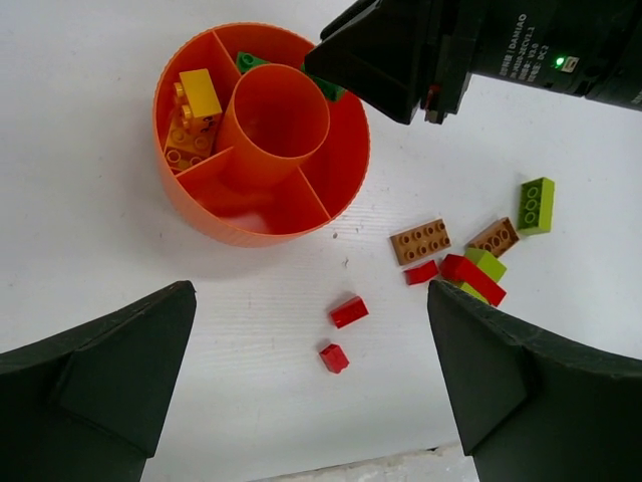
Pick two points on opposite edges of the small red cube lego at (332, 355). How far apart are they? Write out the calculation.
Real size ≈ 2.4 cm
Edge pixels: (327, 346), (341, 370)
Size in the image = √((341 - 327)² + (370 - 346)²) = 28 px
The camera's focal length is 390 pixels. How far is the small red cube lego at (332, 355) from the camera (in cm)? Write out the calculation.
Distance from the camera = focal length × real size / size in the image = 390 × 2.4 / 28 = 33.4 cm
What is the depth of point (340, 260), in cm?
37.4
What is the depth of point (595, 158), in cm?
54.5
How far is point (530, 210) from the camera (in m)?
0.461
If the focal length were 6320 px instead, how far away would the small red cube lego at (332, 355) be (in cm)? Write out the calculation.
Distance from the camera = focal length × real size / size in the image = 6320 × 2.4 / 28 = 541.7 cm
